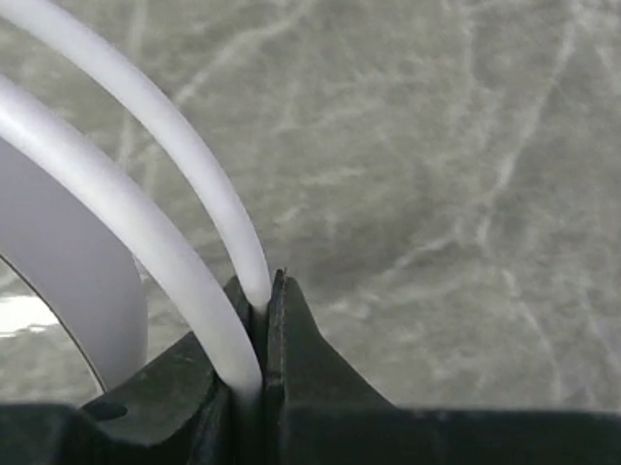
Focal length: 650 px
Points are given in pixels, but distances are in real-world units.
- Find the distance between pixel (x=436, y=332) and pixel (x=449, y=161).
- 4.3 inches
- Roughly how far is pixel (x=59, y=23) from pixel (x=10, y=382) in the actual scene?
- 14.4 inches
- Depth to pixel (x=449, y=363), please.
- 15.9 inches
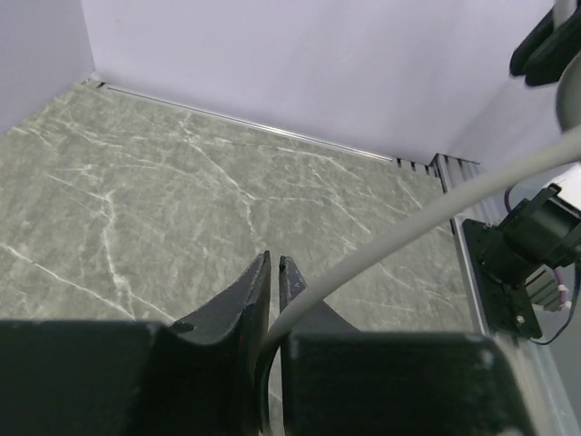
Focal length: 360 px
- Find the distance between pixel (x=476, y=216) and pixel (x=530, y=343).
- 9.0 inches
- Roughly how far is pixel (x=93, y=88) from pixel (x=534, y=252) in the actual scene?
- 29.7 inches
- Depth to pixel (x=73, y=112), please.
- 23.2 inches
